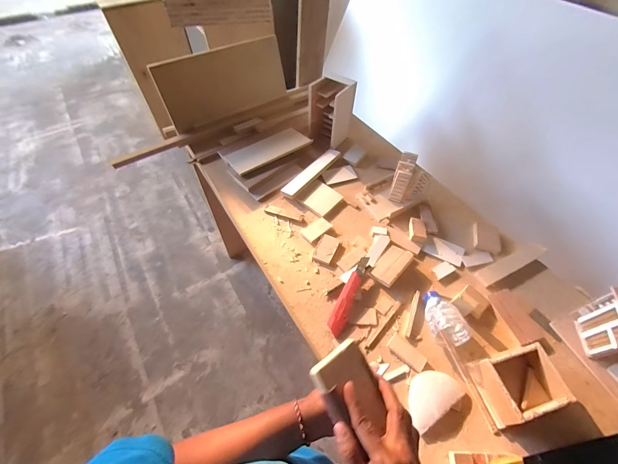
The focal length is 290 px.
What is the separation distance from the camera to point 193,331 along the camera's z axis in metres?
1.35

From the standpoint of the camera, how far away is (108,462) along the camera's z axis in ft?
0.85

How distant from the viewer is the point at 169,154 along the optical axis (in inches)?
79.88

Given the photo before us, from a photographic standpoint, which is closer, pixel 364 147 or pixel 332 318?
pixel 332 318

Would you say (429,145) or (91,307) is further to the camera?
(91,307)

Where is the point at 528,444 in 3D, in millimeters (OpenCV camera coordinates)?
(351, 340, 456)

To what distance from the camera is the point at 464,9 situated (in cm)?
110.5

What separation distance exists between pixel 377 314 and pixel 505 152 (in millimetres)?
845

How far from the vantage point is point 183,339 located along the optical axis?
1335mm

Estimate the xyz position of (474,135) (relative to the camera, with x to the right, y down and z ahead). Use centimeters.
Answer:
(61.2, -35.5, 105.0)

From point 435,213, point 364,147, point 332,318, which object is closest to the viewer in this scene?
point 332,318

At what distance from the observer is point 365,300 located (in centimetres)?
59.1

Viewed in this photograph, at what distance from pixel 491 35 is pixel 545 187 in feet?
1.96

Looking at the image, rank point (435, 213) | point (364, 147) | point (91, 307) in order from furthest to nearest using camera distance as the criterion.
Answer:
point (91, 307) → point (364, 147) → point (435, 213)

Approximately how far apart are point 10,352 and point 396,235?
178.3 centimetres

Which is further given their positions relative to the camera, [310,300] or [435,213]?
[435,213]

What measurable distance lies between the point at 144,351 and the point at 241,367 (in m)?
0.46

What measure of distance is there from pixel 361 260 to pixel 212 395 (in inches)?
40.74

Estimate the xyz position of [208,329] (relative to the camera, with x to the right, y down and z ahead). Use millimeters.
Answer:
(-477, 463, 1355)

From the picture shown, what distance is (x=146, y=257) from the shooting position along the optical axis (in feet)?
5.18

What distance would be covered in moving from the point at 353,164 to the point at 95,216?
65.37 inches

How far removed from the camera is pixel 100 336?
4.452 ft

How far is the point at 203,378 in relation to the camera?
49.36 inches
